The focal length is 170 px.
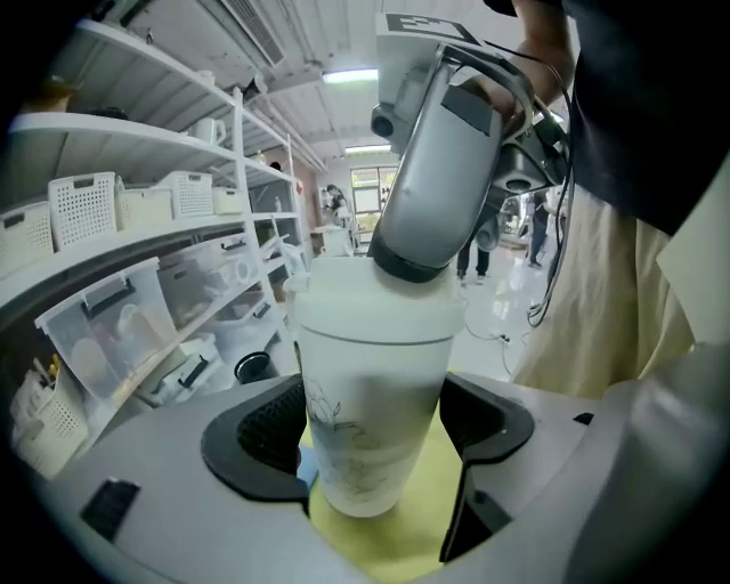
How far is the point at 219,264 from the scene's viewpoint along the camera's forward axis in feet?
2.311

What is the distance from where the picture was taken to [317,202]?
4.358m

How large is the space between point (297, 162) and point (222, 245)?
12.660ft

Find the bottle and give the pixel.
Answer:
(372, 422)

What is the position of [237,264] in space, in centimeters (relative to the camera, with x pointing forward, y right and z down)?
(84.3, -76.5, -15.0)

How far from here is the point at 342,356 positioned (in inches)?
2.61

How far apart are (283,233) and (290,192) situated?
19.47 inches

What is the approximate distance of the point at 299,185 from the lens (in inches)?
78.86

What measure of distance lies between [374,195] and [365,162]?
0.991 m

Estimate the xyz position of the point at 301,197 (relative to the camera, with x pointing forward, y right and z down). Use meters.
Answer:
(2.108, -0.950, -1.265)

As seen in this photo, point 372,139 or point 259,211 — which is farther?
point 372,139

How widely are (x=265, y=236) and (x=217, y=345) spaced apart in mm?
1244

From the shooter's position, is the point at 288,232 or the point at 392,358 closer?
the point at 392,358

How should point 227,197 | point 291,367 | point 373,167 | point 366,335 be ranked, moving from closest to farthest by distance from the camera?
point 366,335
point 227,197
point 291,367
point 373,167

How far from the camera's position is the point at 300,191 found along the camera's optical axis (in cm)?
204.3

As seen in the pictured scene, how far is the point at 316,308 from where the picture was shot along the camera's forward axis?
0.066 meters

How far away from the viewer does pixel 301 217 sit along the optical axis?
6.759ft

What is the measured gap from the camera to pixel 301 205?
2080mm
